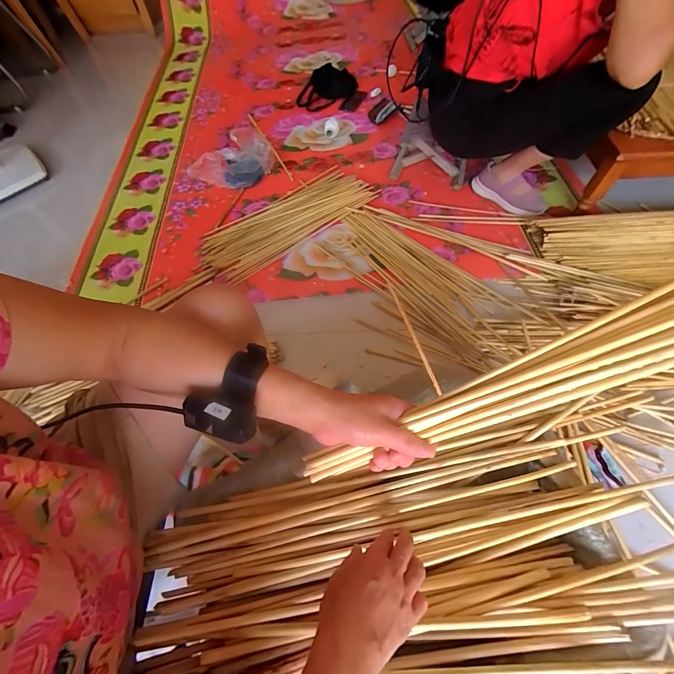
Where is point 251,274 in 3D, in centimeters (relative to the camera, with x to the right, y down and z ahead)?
(-28.1, -20.6, 102.3)

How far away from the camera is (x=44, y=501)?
234mm

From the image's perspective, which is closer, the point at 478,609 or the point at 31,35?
the point at 478,609

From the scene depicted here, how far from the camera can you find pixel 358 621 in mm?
269

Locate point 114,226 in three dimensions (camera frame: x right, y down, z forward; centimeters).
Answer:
(-84.1, -41.7, 117.2)

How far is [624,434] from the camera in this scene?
0.706 metres

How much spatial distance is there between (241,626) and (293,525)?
0.113 m

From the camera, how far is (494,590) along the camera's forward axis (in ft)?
1.237

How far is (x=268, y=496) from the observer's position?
442mm

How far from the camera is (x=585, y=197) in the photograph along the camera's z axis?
0.954 meters

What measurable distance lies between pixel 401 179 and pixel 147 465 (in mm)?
1219

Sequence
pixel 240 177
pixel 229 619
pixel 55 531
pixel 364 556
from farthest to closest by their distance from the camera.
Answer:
pixel 240 177, pixel 229 619, pixel 364 556, pixel 55 531

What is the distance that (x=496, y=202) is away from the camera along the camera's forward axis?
3.519 ft

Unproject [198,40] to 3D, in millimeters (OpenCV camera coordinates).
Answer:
(-812, -1734, 1816)

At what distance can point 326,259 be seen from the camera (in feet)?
3.365

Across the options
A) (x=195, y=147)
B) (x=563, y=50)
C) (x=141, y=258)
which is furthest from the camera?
(x=195, y=147)

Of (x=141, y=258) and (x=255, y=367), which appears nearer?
(x=255, y=367)

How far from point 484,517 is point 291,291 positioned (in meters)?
0.757

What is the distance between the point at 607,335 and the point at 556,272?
2.572 feet

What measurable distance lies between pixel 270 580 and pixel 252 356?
0.291m

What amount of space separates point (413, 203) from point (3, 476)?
1181mm

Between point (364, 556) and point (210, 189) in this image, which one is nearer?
point (364, 556)

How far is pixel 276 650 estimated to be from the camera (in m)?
0.355
